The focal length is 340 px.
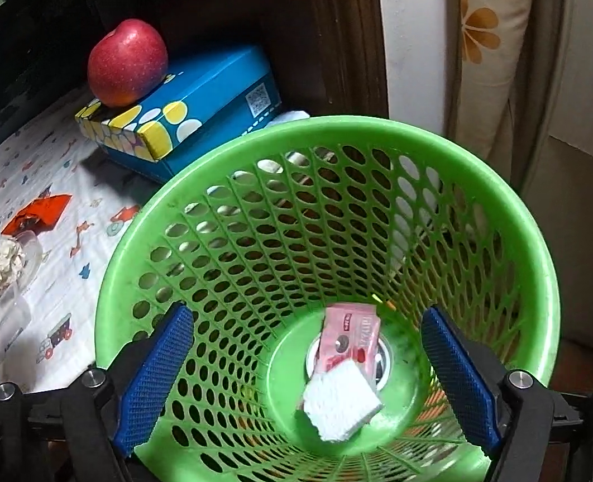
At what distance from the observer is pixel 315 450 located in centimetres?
32.0

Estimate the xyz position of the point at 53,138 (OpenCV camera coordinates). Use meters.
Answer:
(-0.517, -0.206, 0.572)

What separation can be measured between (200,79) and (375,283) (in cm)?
27.8

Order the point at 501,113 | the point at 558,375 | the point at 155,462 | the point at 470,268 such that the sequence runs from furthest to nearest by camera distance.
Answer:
the point at 558,375, the point at 501,113, the point at 470,268, the point at 155,462

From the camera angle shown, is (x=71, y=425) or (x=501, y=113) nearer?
(x=71, y=425)

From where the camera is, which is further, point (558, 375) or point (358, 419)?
point (558, 375)

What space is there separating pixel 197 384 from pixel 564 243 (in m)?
0.599

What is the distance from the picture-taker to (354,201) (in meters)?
0.302

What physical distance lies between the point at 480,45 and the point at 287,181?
406 millimetres

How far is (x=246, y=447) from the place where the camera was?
0.728 feet

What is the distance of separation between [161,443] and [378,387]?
0.869 ft

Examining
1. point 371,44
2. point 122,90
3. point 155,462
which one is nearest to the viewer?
point 155,462

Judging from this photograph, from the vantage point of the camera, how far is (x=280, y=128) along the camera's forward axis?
26.3cm

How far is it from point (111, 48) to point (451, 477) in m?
0.392

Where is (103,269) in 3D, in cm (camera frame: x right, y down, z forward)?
(-18.0, 2.9, 28.5)

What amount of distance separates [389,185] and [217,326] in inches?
7.79

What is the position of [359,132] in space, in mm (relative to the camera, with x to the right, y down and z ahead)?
(48, -83, 251)

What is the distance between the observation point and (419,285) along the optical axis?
318 mm

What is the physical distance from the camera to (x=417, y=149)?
232 millimetres

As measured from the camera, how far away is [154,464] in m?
0.125

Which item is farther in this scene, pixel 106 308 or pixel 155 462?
pixel 106 308

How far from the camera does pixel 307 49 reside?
287mm

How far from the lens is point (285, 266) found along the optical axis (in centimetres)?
36.3
